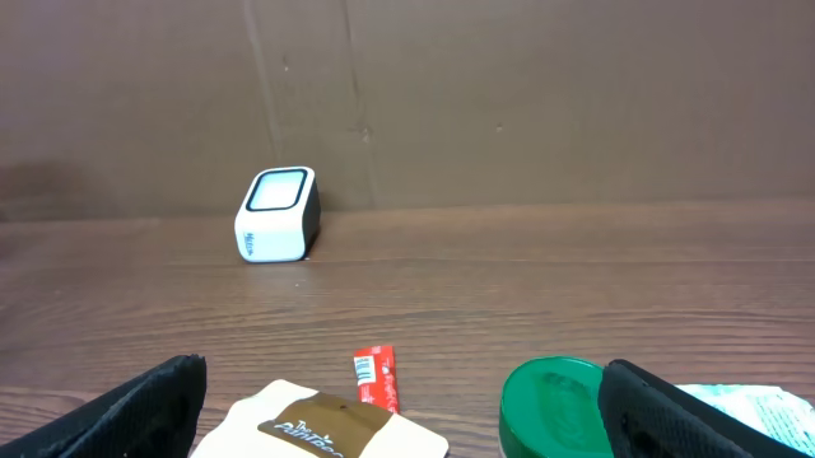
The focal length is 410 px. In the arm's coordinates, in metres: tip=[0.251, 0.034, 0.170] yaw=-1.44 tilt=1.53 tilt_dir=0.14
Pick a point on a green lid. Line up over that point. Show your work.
Green lid: pixel (550, 426)
Going straight down, the gripper lands: below the image
Offset right in the image ≈ 0.056 m
Offset up in the image ≈ 0.056 m
Image right, in the arm's axes = (cos(yaw), sin(yaw)) = (cos(-1.44), sin(-1.44)) = (0.130, -0.991)
Image up, in the arm's axes = (-sin(yaw), cos(yaw)) = (0.991, 0.130)
Move = offset right * image right + offset up * image up = 0.056 * (0.130, -0.991) + 0.056 * (0.991, 0.130) = (0.063, -0.048) m
Target = tip + move = (0.251, 0.034) + (0.063, -0.048) = (0.314, -0.014) m
Length of the move = sqrt(0.063^2 + (-0.048)^2) = 0.079 m
Lined up before moving (within 0.02 m)? 0.079 >= 0.02, so no
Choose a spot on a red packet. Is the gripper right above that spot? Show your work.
Red packet: pixel (375, 361)
Going straight down, the gripper lands: below the image
Offset right in the image ≈ -0.044 m
Offset up in the image ≈ 0.185 m
Image right, in the arm's axes = (cos(yaw), sin(yaw)) = (cos(-1.44), sin(-1.44)) = (0.130, -0.991)
Image up, in the arm's axes = (-sin(yaw), cos(yaw)) = (0.991, 0.130)
Move = offset right * image right + offset up * image up = -0.044 * (0.130, -0.991) + 0.185 * (0.991, 0.130) = (0.178, 0.068) m
Target = tip + move = (0.251, 0.034) + (0.178, 0.068) = (0.429, 0.102) m
Length of the move = sqrt(0.178^2 + 0.068^2) = 0.191 m
Lined up (within 0.02 m)? 0.191 >= 0.02, so no
